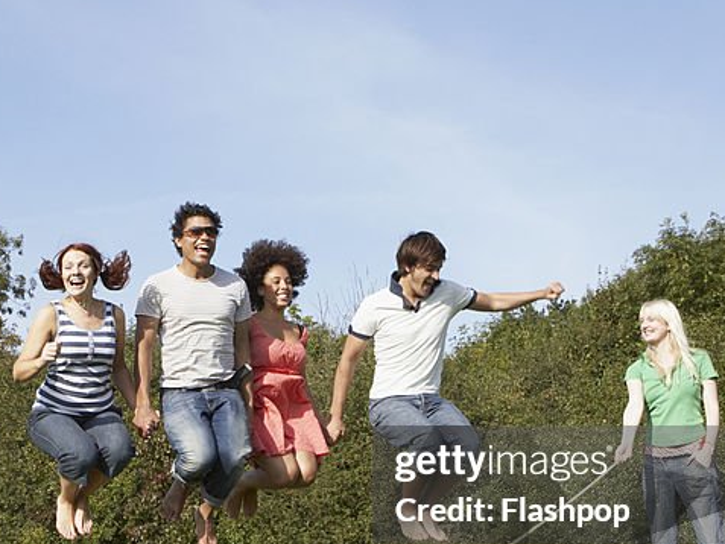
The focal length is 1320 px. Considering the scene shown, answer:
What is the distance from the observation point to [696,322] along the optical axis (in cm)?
2032

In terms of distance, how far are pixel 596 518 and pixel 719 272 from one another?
21.2 metres

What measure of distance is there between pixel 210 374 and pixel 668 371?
424 centimetres

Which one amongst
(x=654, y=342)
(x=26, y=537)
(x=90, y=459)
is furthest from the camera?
(x=26, y=537)

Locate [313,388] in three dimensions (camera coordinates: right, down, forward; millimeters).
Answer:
(-749, 1785, 20269)

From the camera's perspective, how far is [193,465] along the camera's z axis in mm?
8789

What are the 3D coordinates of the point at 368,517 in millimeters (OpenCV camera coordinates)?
(86, 3605, 19417)

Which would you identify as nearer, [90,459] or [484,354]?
[90,459]

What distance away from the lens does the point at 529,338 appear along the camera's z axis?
36210 mm

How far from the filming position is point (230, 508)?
31.3 ft

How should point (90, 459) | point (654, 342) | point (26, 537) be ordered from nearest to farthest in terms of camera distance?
1. point (90, 459)
2. point (654, 342)
3. point (26, 537)

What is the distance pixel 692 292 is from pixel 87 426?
3006cm

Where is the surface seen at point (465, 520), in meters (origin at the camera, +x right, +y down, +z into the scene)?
(1.40, 3.39, 18.15)

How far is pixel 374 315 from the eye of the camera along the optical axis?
32.7 feet

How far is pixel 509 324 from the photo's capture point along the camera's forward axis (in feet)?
138

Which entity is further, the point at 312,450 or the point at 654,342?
the point at 654,342

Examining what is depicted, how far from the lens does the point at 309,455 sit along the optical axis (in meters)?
9.54

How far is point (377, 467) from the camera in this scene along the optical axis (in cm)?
1919

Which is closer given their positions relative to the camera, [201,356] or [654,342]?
[201,356]

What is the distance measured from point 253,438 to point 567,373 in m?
18.6

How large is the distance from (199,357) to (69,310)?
96cm

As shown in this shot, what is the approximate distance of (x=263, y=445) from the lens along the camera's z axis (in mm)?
9356

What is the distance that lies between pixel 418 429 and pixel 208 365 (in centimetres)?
162
